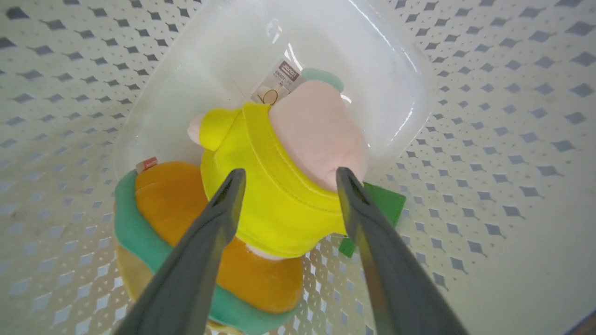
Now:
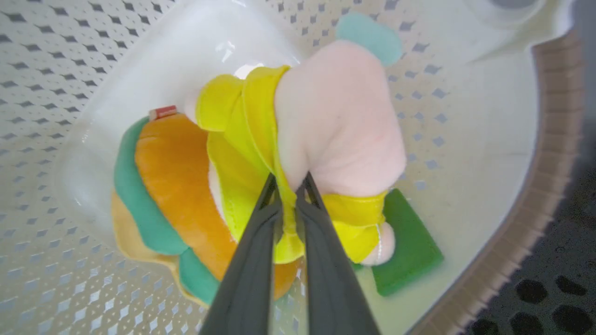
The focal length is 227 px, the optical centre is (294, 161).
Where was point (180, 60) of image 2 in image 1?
[242, 30]
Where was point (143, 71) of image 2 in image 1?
[202, 44]
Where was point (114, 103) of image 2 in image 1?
[173, 80]
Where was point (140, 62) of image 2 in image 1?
[200, 33]
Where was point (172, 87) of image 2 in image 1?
[233, 61]
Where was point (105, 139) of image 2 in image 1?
[164, 120]
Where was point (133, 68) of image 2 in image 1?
[193, 41]
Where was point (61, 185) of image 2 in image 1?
[123, 168]
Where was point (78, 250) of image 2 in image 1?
hidden
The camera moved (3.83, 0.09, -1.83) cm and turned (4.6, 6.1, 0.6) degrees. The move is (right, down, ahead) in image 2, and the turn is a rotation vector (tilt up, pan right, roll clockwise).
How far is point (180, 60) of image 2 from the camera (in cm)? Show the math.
Same point in image 1: (242, 30)
Lens distortion: small
With the camera's turn undone = (242, 30) rotated by (-4.6, -6.1, -0.6) degrees = (217, 50)
Parallax in x = 217 - 180 = 37 px
Pixels from centre = 217 - 294 = -77 px
Depth = (focal length * move right - pixels from centre * move ahead) / parallax = (227 * 3.83 - (-77) * (-1.83)) / 37 = (869.41 - 140.91) / 37 = 728.5 / 37 = 19.7 cm
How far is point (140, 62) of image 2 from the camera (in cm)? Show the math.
Same point in image 1: (200, 33)
Lens distortion: small
With the camera's turn undone = (200, 33) rotated by (-4.6, -6.1, -0.6) degrees = (174, 51)
Parallax in x = 174 - 140 = 34 px
Pixels from centre = 174 - 294 = -120 px
Depth = (focal length * move right - pixels from centre * move ahead) / parallax = (227 * 3.83 - (-120) * (-1.83)) / 34 = (869.41 - 219.6) / 34 = 649.81 / 34 = 19.1 cm
